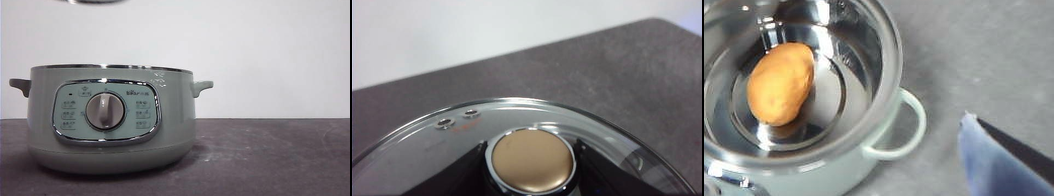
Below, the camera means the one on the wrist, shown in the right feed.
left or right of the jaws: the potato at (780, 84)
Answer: left
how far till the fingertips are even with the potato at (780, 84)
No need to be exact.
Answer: 30 centimeters
